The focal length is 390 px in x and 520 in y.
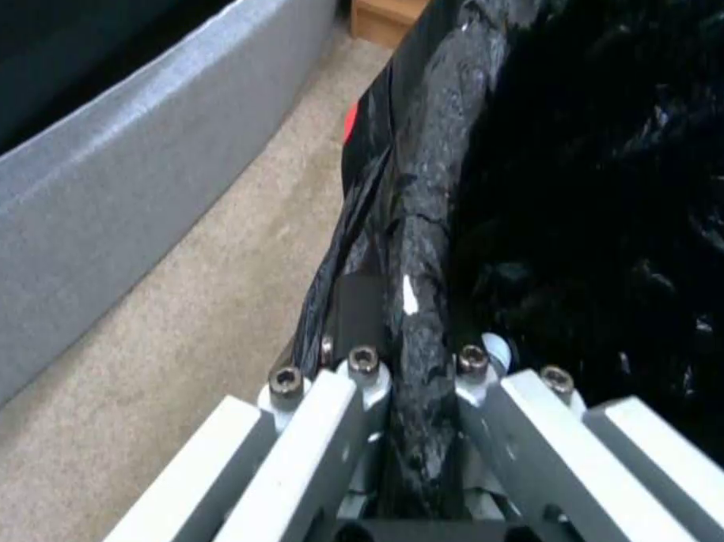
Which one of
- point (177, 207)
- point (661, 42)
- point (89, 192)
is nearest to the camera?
point (661, 42)

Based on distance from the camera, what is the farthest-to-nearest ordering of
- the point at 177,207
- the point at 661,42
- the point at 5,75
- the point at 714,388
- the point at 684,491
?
the point at 177,207 > the point at 5,75 > the point at 714,388 > the point at 661,42 > the point at 684,491

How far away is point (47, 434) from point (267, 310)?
0.852 feet

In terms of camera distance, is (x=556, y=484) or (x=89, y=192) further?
(x=89, y=192)

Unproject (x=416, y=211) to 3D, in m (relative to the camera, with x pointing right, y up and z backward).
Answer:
(0.015, 0.012, -0.105)

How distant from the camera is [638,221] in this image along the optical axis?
0.187 m

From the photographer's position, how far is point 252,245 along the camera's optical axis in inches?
22.20

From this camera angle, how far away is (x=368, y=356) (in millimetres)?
95

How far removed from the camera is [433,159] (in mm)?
109

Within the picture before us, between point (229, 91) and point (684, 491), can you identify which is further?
point (229, 91)

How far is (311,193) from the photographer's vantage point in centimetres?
62.3

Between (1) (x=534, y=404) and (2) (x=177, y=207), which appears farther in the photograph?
(2) (x=177, y=207)

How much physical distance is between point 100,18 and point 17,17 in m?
0.074

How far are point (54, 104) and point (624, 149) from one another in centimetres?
47.9

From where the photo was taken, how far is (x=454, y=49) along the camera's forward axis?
0.116 meters

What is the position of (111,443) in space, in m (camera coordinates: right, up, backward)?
(-0.276, -0.143, -0.418)

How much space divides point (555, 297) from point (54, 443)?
0.502 meters

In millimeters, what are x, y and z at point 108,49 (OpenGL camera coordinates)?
(-270, 178, -403)

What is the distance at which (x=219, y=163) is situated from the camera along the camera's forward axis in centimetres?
56.3

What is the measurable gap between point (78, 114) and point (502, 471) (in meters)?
0.478

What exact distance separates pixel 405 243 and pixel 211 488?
6.2 cm

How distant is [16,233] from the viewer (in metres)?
0.361

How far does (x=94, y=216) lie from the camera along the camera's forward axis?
421 millimetres
